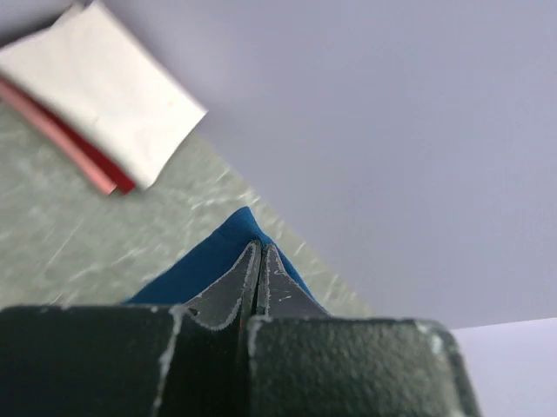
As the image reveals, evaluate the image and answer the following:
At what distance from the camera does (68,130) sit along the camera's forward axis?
1.637 feet

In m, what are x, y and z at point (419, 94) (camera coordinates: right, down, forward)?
(0.240, -0.196, 0.569)

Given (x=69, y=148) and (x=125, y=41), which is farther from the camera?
(x=125, y=41)

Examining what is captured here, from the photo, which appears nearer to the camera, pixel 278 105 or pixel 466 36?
pixel 466 36

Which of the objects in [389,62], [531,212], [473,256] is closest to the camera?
[389,62]

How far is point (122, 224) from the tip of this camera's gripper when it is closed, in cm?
46.8

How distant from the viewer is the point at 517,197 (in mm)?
653

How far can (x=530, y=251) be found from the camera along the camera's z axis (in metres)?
0.732

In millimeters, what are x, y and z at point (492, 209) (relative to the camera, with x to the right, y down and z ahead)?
(438, -2, 687)

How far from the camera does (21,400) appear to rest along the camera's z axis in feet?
0.095

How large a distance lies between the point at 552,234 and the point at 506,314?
0.309m

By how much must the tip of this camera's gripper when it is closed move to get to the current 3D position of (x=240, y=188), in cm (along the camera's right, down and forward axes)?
(-7.8, -6.8, 63.6)

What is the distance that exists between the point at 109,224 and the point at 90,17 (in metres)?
0.343

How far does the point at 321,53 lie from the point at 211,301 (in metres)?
0.567

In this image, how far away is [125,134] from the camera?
0.530 m

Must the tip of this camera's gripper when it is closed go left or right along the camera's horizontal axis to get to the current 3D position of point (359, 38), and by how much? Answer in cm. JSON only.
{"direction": "right", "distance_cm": 13.5}

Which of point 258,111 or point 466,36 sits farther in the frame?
point 258,111

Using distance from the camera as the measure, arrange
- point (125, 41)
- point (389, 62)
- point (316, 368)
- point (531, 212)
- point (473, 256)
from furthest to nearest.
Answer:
point (473, 256) → point (531, 212) → point (125, 41) → point (389, 62) → point (316, 368)

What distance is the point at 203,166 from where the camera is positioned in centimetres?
72.2

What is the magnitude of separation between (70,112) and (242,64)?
295 millimetres

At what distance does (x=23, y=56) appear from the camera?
45.5cm

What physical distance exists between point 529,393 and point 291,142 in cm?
80.3

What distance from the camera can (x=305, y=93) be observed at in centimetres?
62.1

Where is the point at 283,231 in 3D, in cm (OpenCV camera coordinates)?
(1.5, 5.2, 84.7)

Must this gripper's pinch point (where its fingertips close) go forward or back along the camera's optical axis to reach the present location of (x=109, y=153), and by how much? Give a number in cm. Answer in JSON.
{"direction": "forward", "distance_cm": 36.2}

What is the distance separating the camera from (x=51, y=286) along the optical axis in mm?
448

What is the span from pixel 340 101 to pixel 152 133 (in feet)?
1.095
